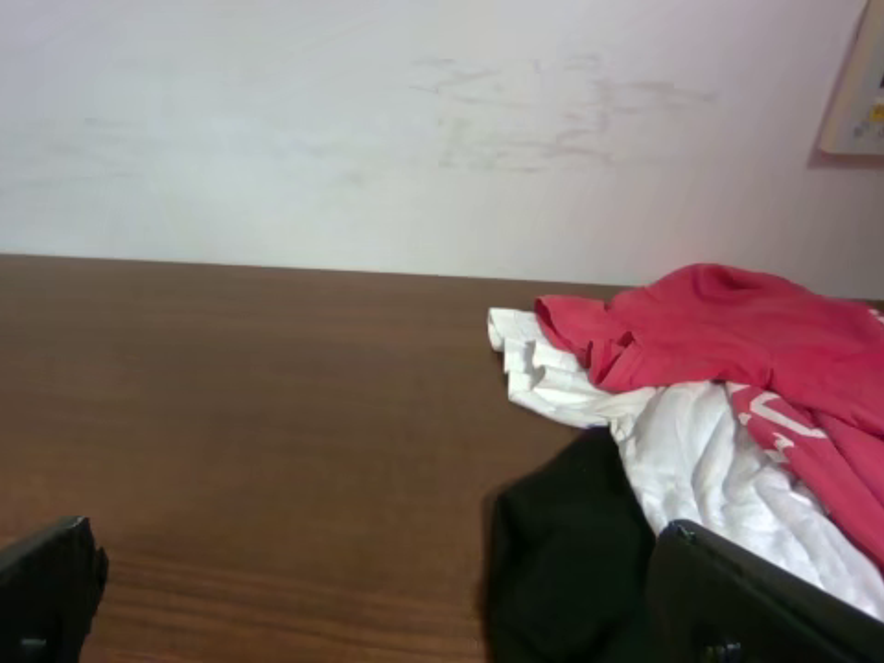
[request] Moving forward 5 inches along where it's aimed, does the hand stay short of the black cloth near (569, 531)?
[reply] yes
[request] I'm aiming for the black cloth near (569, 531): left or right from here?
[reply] right
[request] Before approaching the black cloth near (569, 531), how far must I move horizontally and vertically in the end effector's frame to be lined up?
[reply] right by 3.7 inches, down by 5.5 inches
